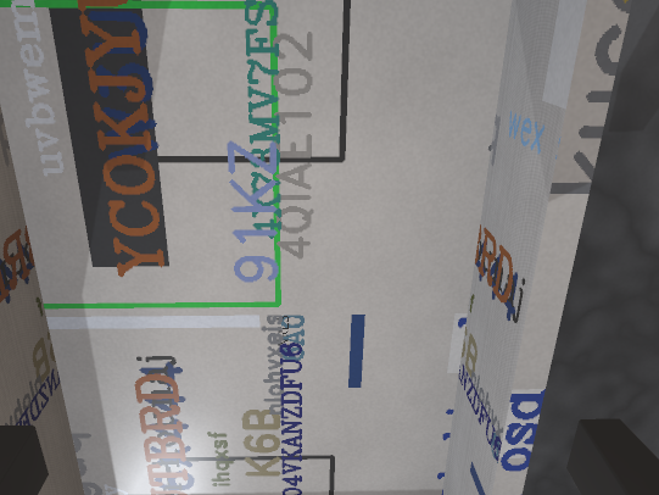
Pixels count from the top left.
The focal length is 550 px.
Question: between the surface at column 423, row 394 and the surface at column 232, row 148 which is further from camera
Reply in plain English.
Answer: That's the surface at column 423, row 394.

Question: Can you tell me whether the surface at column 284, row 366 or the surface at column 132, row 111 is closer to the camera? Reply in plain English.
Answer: Looks like the surface at column 132, row 111.

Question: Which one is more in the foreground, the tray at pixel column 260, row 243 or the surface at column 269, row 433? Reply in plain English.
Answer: Closer: the tray at pixel column 260, row 243

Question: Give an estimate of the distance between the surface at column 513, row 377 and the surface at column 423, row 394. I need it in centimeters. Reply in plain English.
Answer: I'd say 3.9cm.

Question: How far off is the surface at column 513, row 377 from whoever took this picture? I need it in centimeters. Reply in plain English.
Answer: It's about 10.3cm away.

